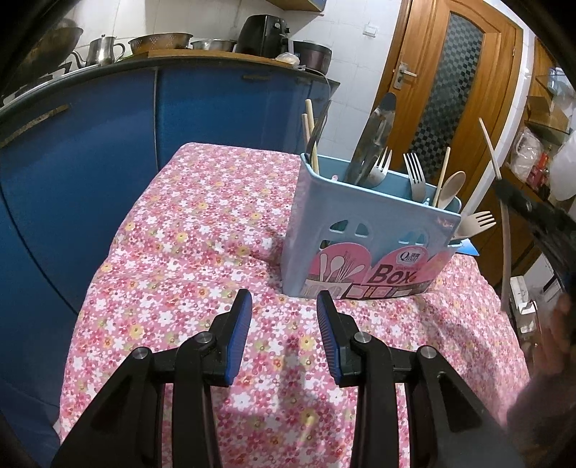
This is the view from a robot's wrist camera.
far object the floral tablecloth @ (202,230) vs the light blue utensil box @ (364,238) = floral tablecloth
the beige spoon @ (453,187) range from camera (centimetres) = 19.7
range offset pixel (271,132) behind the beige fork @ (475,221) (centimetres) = 68.9
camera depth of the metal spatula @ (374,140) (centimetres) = 16.3
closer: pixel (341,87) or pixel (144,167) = pixel (144,167)
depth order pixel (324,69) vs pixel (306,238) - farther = pixel (324,69)
